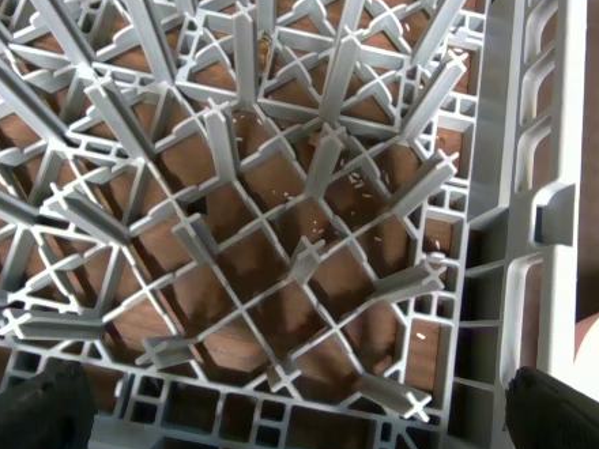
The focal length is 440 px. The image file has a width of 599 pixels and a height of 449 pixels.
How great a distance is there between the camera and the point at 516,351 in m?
0.210

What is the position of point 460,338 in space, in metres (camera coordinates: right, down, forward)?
(0.095, 0.067, 0.259)

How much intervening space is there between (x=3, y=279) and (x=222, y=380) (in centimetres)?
13.5

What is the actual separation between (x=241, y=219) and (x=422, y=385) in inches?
5.82

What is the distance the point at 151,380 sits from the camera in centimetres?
24.0

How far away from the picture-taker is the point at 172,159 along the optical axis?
280mm

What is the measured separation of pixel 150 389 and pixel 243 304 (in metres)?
0.069

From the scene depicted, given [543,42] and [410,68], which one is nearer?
[543,42]

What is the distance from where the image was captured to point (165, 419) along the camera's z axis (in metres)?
0.237

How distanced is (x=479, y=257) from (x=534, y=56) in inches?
4.72

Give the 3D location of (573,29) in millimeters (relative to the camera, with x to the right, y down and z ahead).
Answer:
(133, -95, 214)

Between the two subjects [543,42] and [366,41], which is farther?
[366,41]

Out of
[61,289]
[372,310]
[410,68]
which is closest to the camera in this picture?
[61,289]

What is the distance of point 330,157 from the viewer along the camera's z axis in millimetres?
211

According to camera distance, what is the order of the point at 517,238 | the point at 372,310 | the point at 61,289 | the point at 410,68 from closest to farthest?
the point at 517,238
the point at 61,289
the point at 372,310
the point at 410,68

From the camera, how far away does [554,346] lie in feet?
0.578

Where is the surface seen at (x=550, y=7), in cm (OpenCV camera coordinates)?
(14.1, -12.2, 24.8)

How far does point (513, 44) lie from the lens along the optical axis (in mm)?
267

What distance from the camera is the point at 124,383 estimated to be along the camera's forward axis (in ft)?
0.770

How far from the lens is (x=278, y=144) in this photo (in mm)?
275

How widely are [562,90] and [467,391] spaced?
160 millimetres

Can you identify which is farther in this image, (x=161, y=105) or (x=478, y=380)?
(x=161, y=105)

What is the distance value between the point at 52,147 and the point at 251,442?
205mm
